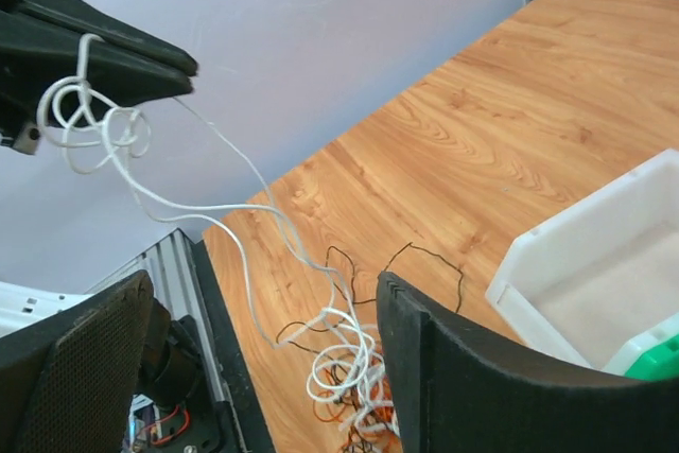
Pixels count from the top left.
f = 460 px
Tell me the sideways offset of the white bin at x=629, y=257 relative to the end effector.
31.0 centimeters right
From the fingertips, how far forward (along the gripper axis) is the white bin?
about 15.3 centimeters
